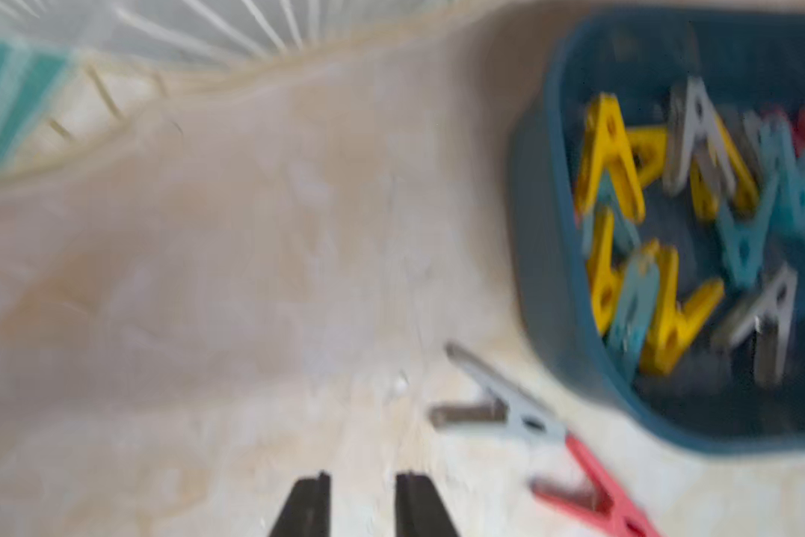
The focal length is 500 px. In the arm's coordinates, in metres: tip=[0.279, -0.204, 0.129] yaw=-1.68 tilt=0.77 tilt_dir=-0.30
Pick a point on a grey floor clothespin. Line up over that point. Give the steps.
Grey floor clothespin: pixel (762, 318)
Going straight down, the gripper lands at: (304, 435)
Offset right in the image ≈ 0.219 m
Offset up in the image ≈ 0.045 m
Image right, in the arm's axes = (cos(yaw), sin(yaw)) = (cos(-1.68), sin(-1.68)) = (-0.109, -0.994)
Image up, in the arm's axes = (-sin(yaw), cos(yaw)) = (0.994, -0.109)
Move = offset right × image right + offset up × image up = 0.219 × (-0.109, -0.994) + 0.045 × (0.994, -0.109) = (0.021, -0.223) m
Target = tip + move = (0.279, -0.204) + (0.021, -0.223) = (0.300, -0.427) m
Length of the move = √(0.021² + (-0.223)²) = 0.224 m
Lined up already (within 0.02 m)? 0.224 ≥ 0.02, so no
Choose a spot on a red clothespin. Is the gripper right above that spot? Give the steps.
Red clothespin: pixel (607, 511)
Going straight down, the gripper lands at: (304, 435)
Offset right in the image ≈ 0.127 m
Offset up in the image ≈ -0.030 m
Image right, in the arm's axes = (cos(yaw), sin(yaw)) = (cos(-1.68), sin(-1.68)) = (-0.109, -0.994)
Image up, in the arm's axes = (-sin(yaw), cos(yaw)) = (0.994, -0.109)
Move = offset right × image right + offset up × image up = 0.127 × (-0.109, -0.994) + (-0.030) × (0.994, -0.109) = (-0.044, -0.123) m
Target = tip + move = (0.279, -0.204) + (-0.044, -0.123) = (0.235, -0.327) m
Length of the move = √((-0.044)² + (-0.123)²) = 0.131 m
Lined up (within 0.02 m)? 0.131 ≥ 0.02, so no
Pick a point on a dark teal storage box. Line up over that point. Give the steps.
Dark teal storage box: pixel (781, 66)
Going straight down, the gripper lands at: (304, 435)
Offset right in the image ≈ 0.228 m
Offset up in the image ≈ 0.158 m
Image right, in the arm's axes = (cos(yaw), sin(yaw)) = (cos(-1.68), sin(-1.68)) = (-0.109, -0.994)
Image up, in the arm's axes = (-sin(yaw), cos(yaw)) = (0.994, -0.109)
Move = offset right × image right + offset up × image up = 0.228 × (-0.109, -0.994) + 0.158 × (0.994, -0.109) = (0.132, -0.244) m
Target = tip + move = (0.279, -0.204) + (0.132, -0.244) = (0.411, -0.448) m
Length of the move = √(0.132² + (-0.244)²) = 0.277 m
Lined up already (within 0.02 m)? 0.277 ≥ 0.02, so no
